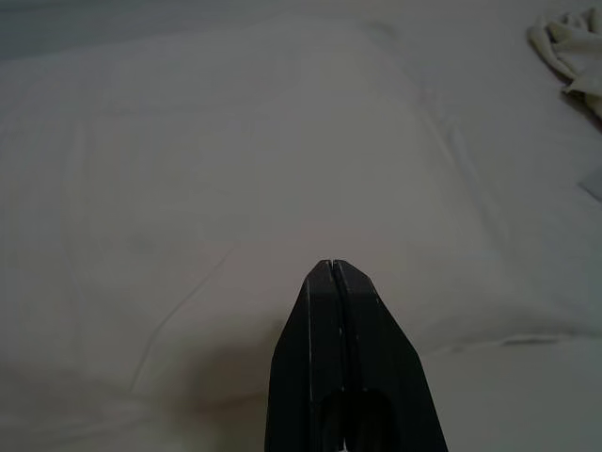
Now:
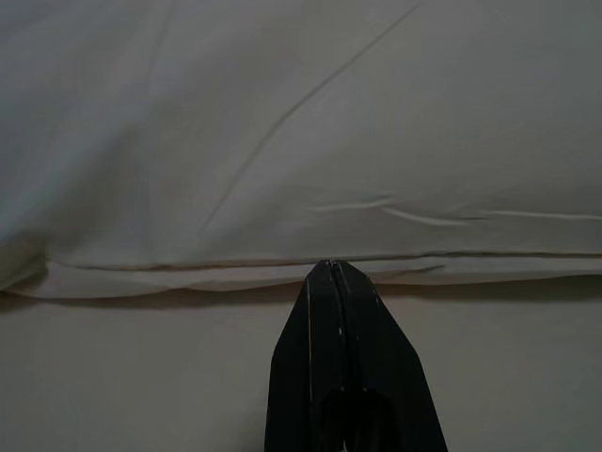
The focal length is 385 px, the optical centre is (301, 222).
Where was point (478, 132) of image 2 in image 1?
hidden
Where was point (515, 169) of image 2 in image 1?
hidden
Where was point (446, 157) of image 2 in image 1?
hidden
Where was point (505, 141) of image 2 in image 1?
hidden
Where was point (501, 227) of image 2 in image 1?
hidden
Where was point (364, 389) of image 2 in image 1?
on the gripper
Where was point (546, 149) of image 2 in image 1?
hidden
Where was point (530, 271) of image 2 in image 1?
hidden
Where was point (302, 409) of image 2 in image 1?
on the gripper
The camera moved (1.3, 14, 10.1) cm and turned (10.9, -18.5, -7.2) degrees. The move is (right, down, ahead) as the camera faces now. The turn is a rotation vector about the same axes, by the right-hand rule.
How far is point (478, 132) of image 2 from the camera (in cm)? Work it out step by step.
In image 1: hidden, so can't triangulate
Depth ≈ 13.2 cm
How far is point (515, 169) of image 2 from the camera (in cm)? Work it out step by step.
In image 1: hidden, so can't triangulate
Depth ≈ 12.9 cm
